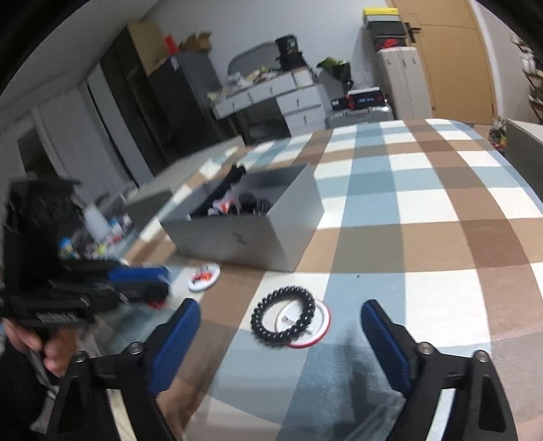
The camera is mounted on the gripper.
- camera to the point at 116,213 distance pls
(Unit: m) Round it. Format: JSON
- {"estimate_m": 1.44}
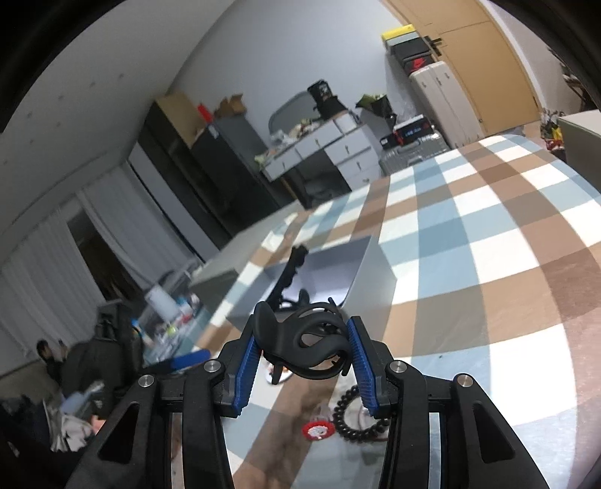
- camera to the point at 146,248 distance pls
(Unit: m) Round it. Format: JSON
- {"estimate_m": 2.79}
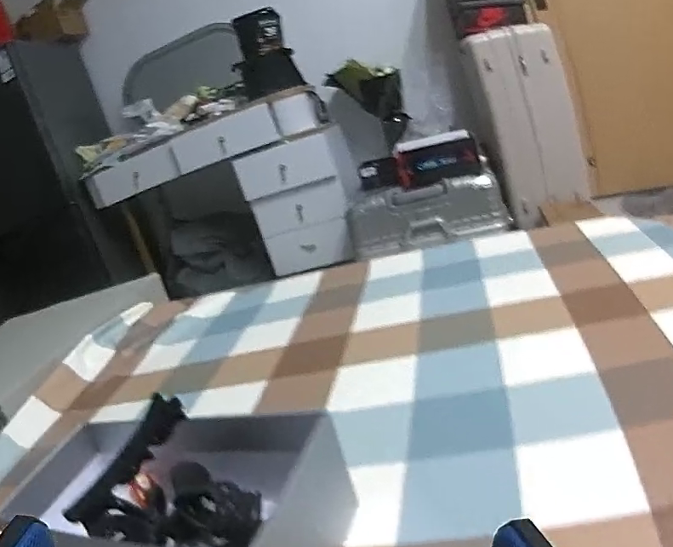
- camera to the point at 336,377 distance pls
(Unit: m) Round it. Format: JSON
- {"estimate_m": 0.41}
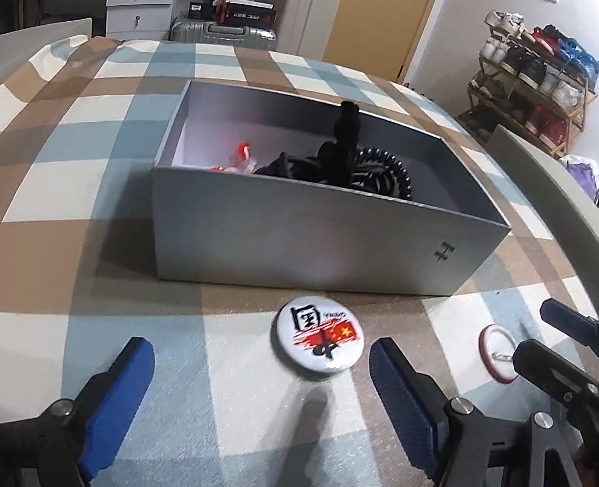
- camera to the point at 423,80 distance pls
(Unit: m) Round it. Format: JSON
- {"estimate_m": 2.14}
